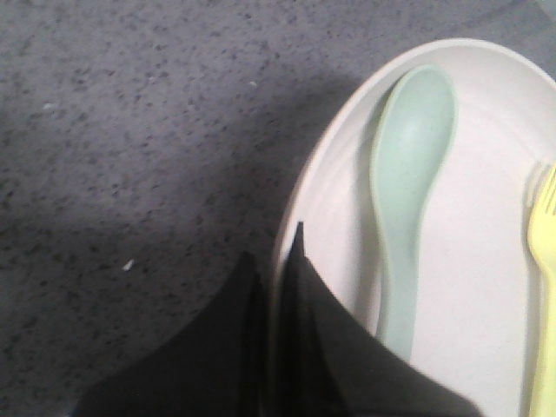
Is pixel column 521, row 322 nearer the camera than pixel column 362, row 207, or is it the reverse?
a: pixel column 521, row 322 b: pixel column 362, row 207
b
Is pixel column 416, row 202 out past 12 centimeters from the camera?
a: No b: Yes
b
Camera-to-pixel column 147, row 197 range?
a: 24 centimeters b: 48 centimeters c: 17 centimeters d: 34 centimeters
c
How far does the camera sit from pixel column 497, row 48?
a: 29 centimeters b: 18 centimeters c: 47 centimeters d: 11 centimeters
b
